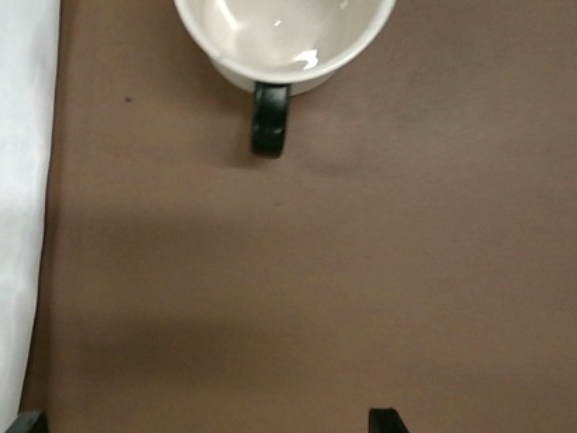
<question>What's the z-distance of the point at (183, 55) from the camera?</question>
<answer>Estimated at 0.307 m.</answer>
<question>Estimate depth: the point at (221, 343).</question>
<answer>Estimated at 0.317 m.</answer>
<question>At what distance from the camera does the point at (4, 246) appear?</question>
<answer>Depth: 0.305 m.</answer>
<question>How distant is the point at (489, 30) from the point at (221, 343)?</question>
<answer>~0.232 m</answer>
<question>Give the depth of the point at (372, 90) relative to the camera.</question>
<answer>It's about 0.310 m away.</answer>
